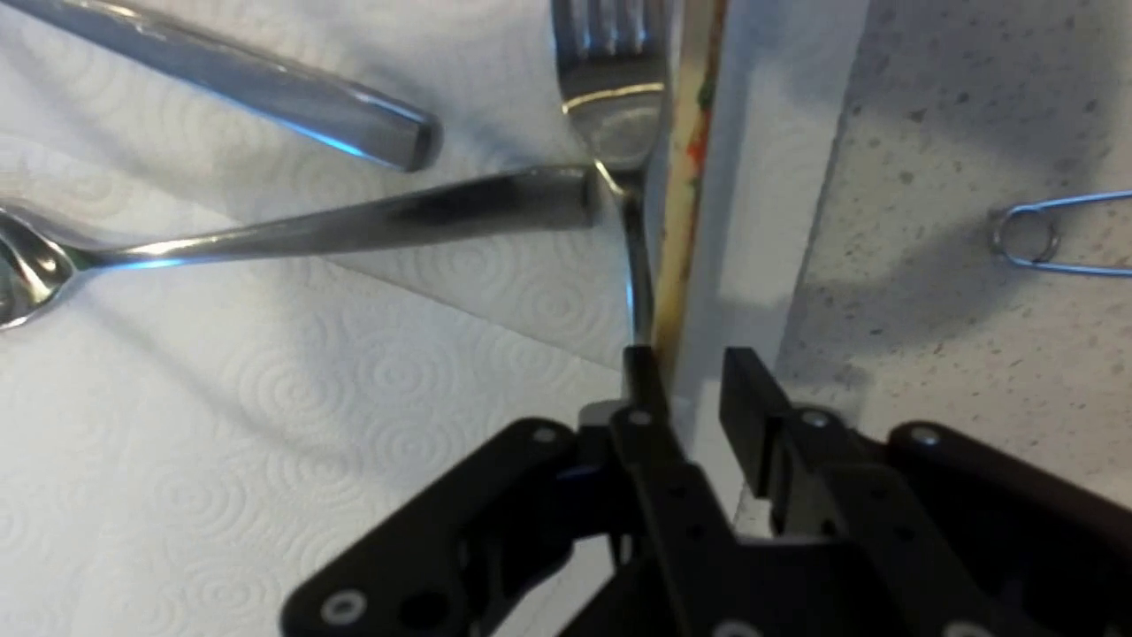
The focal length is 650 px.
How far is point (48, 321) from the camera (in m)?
0.18
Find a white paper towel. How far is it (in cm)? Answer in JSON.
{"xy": [370, 425], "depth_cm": 20.2}
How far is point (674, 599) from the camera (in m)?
0.07
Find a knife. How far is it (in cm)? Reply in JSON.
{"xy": [265, 94], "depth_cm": 15.2}
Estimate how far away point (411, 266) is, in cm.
18.0
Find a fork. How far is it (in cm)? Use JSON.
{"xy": [615, 132], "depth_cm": 16.1}
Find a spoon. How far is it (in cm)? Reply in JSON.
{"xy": [355, 225], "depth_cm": 17.0}
